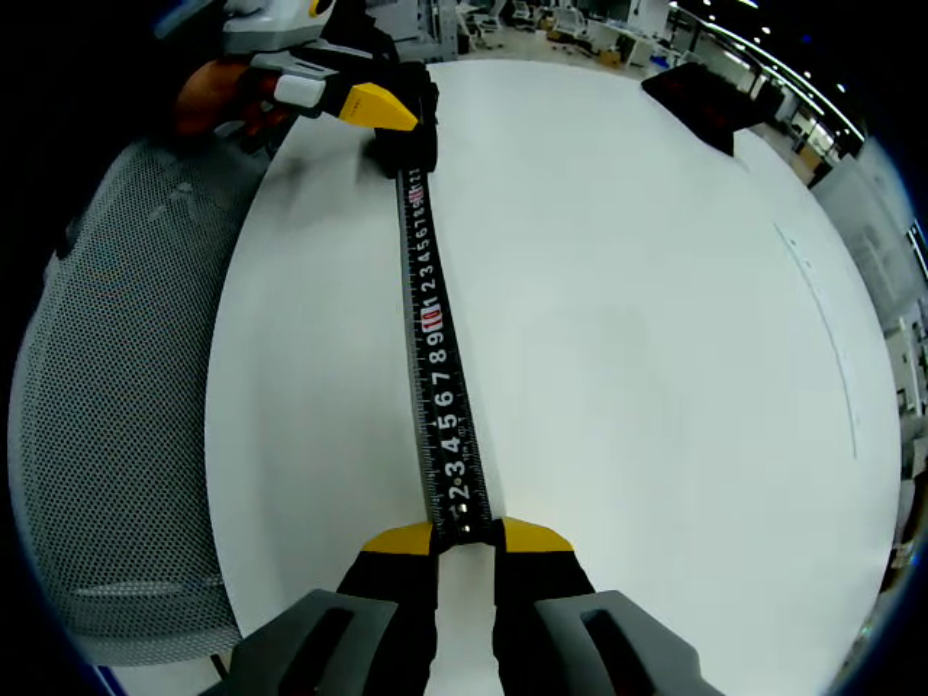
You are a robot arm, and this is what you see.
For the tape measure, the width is 0.022 meters.
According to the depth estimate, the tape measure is 0.115 meters from the camera.
